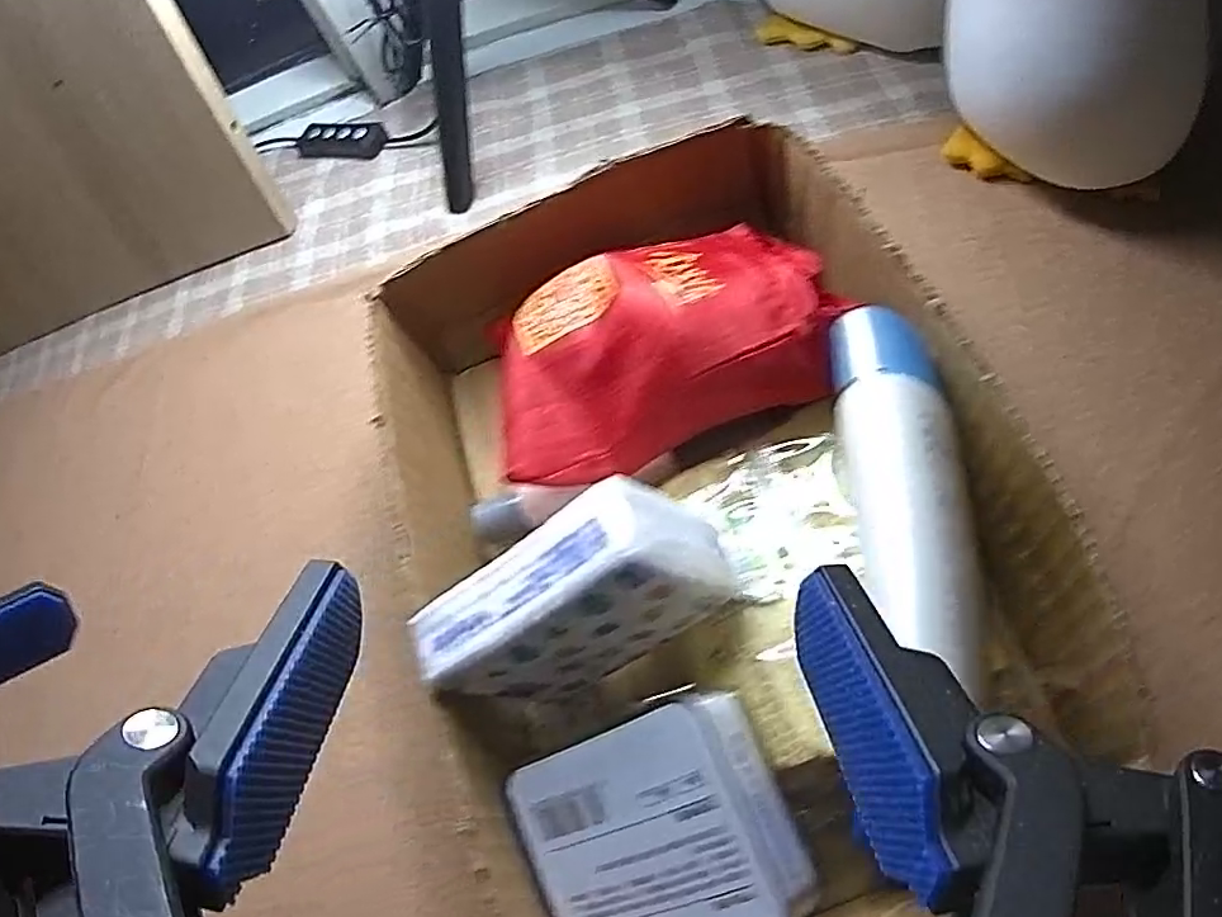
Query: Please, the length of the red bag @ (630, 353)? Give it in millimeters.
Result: 111mm.
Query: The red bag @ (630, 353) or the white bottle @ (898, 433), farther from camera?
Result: The red bag.
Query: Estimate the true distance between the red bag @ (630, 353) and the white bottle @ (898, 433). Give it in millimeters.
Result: 88mm.
